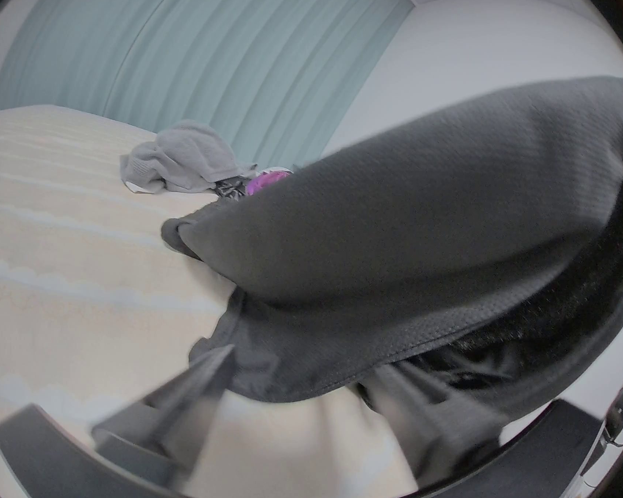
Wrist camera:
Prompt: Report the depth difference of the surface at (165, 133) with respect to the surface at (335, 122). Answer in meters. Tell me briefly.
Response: Roughly -1.26 meters.

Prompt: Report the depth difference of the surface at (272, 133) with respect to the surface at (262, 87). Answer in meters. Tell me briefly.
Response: Roughly 0.25 meters.

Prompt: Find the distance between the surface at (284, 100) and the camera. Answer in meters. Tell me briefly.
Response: Depth: 1.22 meters.

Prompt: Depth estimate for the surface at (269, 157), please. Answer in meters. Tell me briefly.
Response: The depth is 1.45 meters.

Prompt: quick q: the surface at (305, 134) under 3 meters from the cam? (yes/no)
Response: yes

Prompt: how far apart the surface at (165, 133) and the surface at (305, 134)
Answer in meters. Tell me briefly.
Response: Just about 1.47 meters.

